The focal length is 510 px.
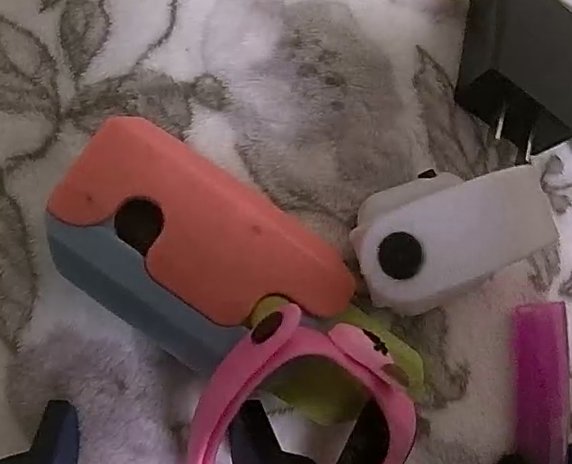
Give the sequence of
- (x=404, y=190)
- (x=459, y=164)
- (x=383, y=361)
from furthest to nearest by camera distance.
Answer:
(x=459, y=164), (x=404, y=190), (x=383, y=361)

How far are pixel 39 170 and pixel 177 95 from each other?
0.142 ft

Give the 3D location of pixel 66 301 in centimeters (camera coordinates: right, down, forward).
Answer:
(-5.4, 1.7, 11.5)

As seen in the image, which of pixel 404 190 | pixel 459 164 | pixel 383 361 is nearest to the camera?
pixel 383 361

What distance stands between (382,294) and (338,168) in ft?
0.16

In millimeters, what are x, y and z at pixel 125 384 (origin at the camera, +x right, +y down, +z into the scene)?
(-38, 37, 115)

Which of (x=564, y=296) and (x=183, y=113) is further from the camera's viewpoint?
(x=564, y=296)

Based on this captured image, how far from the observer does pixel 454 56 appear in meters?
0.16

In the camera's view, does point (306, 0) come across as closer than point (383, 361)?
No

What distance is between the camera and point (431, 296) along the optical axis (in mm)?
101

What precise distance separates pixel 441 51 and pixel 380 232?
0.09 meters

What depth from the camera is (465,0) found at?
0.17m

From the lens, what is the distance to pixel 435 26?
16.6 centimetres

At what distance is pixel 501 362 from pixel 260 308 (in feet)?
0.28

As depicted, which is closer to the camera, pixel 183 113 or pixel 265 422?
pixel 265 422

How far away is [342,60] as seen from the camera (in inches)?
5.95

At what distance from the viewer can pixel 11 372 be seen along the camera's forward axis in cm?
10.8

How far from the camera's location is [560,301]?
15.5 cm

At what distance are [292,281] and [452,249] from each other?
36 mm

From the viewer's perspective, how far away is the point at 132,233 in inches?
4.22

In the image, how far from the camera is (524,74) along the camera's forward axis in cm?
13.9

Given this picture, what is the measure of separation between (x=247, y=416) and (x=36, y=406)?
53 mm

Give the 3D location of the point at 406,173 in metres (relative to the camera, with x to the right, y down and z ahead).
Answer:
(0.036, -0.017, 0.148)
